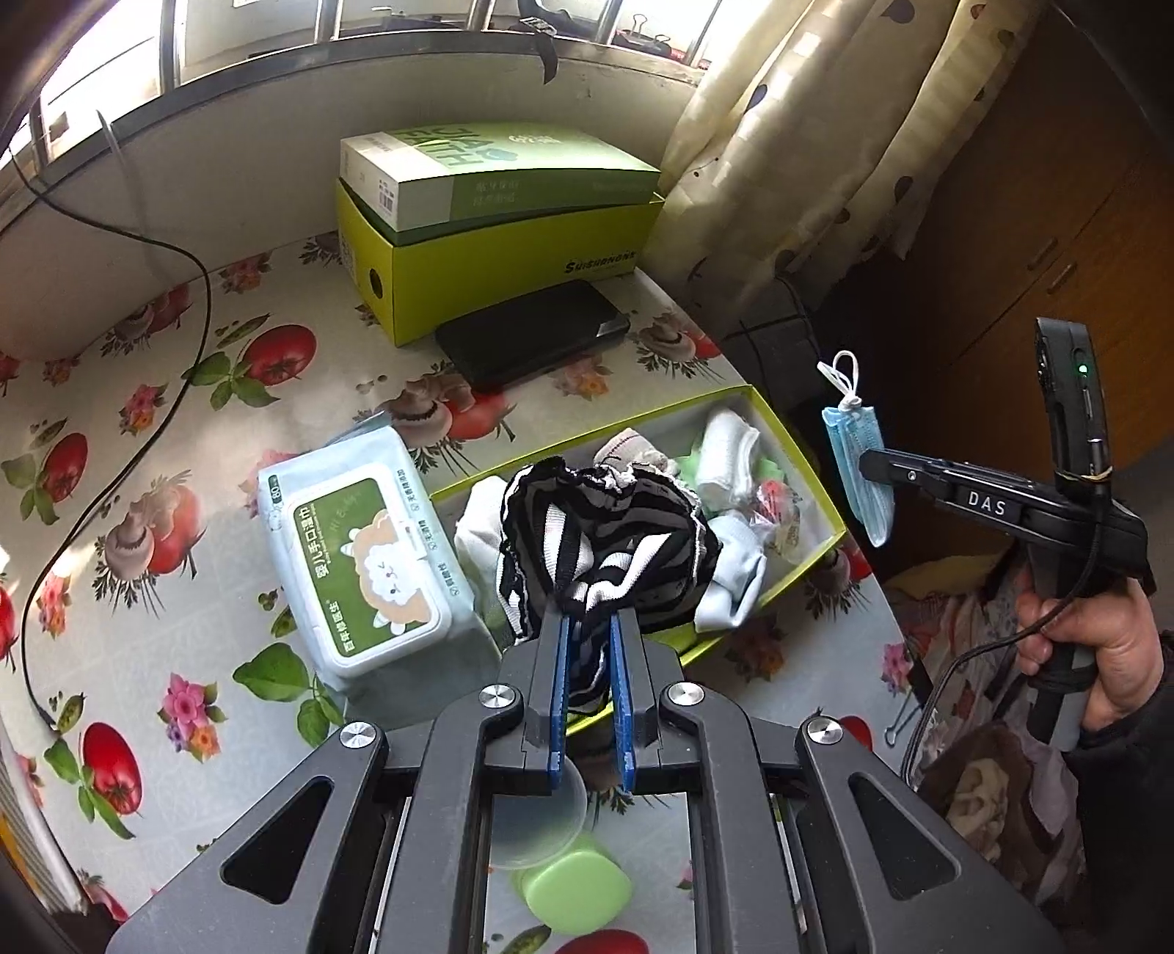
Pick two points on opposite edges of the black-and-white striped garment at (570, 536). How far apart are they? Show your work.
Physical size ~ 5.9 cm
Opposite edges: (514, 477), (659, 629)
Size in the image = sqrt((659 - 514)**2 + (629 - 477)**2) = 210 px
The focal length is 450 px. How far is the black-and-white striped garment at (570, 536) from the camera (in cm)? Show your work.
Distance = focal length * physical size / size in the image = 450 * 5.9 / 210 = 12.6 cm
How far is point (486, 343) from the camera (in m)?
0.339
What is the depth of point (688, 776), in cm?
6.6
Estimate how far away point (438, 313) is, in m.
0.326
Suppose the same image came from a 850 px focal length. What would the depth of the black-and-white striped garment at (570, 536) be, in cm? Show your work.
Distance = focal length * physical size / size in the image = 850 * 5.9 / 210 = 23.9 cm
